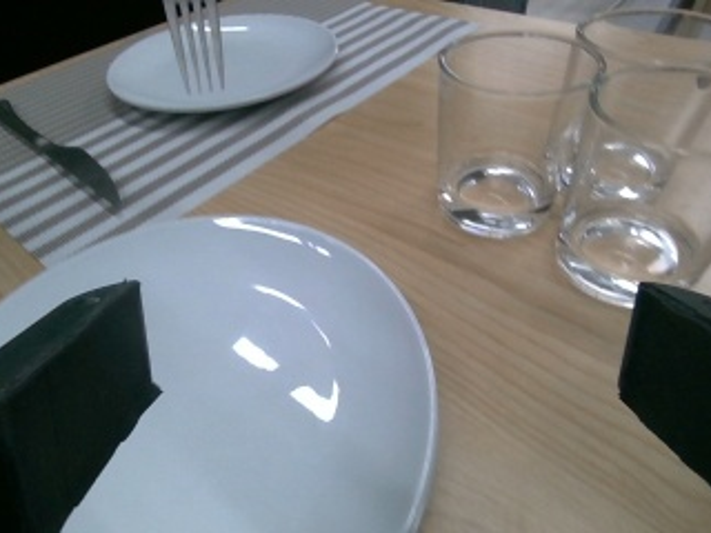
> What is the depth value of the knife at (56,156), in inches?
~13.4 inches.
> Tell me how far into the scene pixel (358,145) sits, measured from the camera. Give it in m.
~0.337 meters.
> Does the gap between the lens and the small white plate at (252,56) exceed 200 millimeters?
Yes.
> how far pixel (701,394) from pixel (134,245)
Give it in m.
~0.237 meters.
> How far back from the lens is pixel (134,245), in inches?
~9.5 inches.
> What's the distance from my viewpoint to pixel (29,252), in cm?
~27.5 centimeters.
